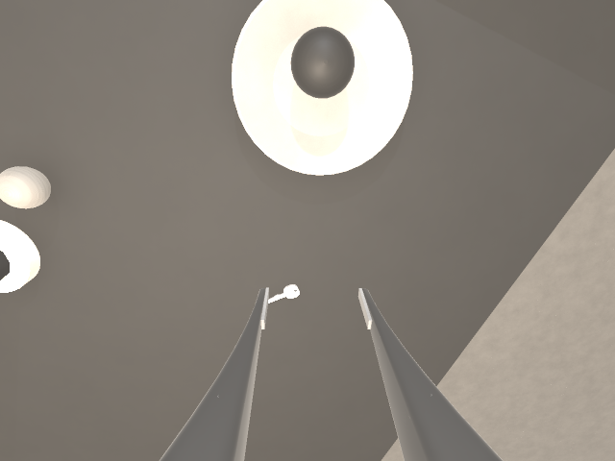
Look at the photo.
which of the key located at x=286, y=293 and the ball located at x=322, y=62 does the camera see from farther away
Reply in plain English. The key is more distant.
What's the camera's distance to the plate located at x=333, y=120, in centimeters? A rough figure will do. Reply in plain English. I'd say 33 cm.
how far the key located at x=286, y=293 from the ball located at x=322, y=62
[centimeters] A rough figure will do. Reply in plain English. roughly 27 cm
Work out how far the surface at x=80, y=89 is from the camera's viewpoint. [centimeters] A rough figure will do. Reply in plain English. Roughly 31 cm from the viewpoint.
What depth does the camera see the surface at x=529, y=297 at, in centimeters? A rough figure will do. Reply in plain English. Around 137 cm.
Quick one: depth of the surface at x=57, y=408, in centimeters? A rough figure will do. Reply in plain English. 49 cm, roughly.
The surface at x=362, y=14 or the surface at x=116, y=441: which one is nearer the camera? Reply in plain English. That's the surface at x=362, y=14.
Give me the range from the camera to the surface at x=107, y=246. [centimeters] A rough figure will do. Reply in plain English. Its depth is about 38 cm.
